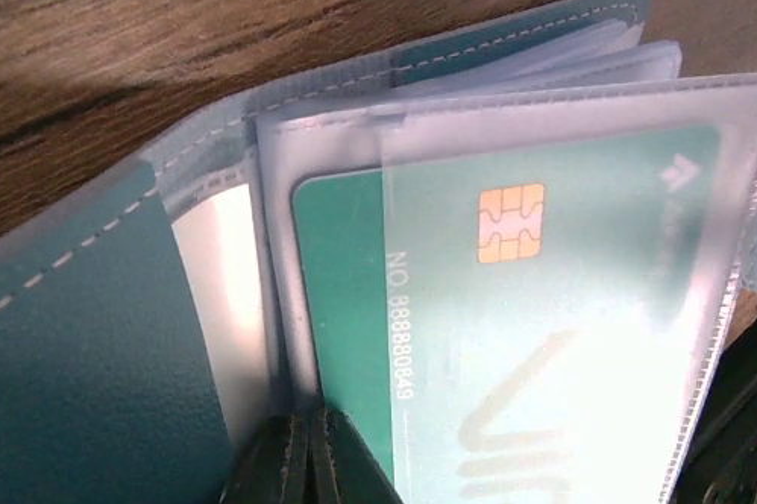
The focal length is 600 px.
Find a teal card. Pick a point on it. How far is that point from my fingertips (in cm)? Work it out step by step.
Where the fingertips would meet: at (310, 448), depth ≈ 9.5 cm
Teal card: at (501, 305), depth ≈ 8.4 cm
Ahead = object depth - fingertip depth = 8.4 - 9.5 = -1.1 cm
Right of the fingertips ≈ 2.7 cm
Down from the fingertips ≈ -2.4 cm
Straight-line distance = √(ahead² + right² + down²) = √((-1.1)² + 2.7² + (-2.4)²) = 3.8 cm
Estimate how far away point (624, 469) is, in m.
0.102
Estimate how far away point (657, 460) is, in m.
0.102
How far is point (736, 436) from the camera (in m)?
0.253
